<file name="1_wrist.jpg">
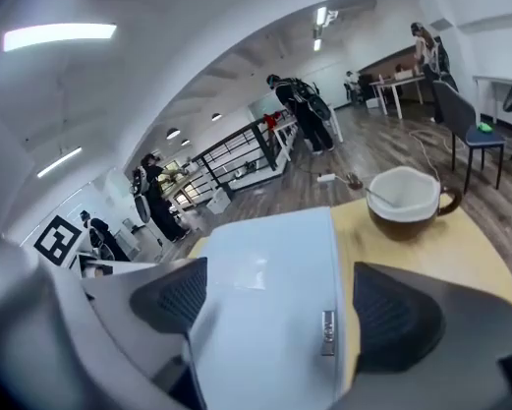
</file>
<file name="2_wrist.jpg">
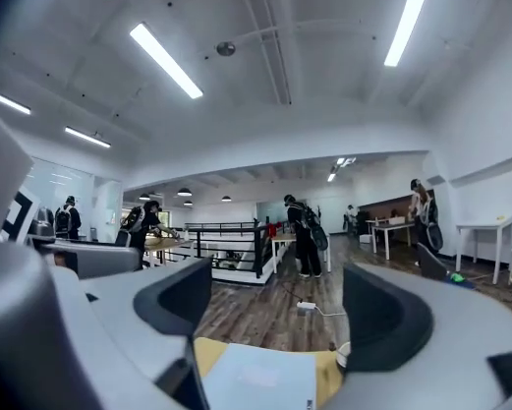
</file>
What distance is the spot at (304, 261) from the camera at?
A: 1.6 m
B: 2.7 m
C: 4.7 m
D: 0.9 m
B
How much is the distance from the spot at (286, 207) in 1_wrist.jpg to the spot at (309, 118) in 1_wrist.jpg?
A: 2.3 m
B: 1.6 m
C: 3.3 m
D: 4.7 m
B
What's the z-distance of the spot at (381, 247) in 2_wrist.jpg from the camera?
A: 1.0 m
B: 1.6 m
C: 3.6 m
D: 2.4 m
C
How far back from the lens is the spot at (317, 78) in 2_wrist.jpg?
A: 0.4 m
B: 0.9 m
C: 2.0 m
C
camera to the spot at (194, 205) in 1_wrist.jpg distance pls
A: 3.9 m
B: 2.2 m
A
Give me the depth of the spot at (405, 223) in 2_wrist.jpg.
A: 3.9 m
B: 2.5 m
B
